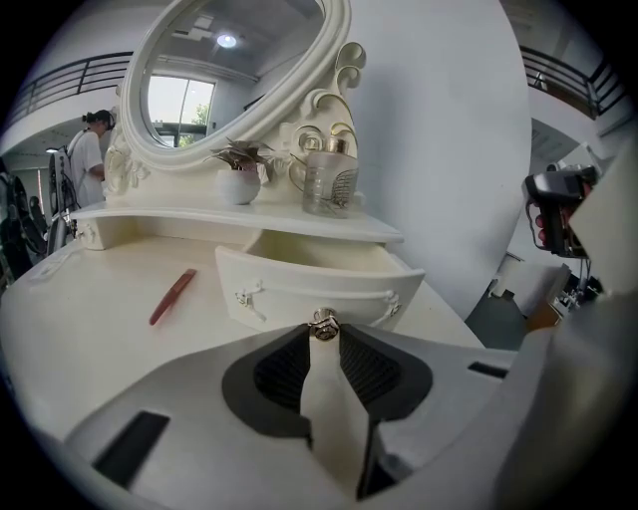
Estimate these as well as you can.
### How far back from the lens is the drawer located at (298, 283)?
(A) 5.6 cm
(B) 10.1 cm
B

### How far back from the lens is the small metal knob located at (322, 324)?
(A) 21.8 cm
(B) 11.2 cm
B

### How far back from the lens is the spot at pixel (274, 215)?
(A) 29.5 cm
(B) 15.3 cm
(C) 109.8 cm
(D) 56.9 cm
B

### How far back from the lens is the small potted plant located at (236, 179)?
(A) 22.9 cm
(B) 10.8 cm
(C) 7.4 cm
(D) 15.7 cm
D

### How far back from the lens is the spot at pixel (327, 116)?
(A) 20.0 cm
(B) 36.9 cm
A

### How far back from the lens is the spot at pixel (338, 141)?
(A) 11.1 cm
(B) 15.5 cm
B

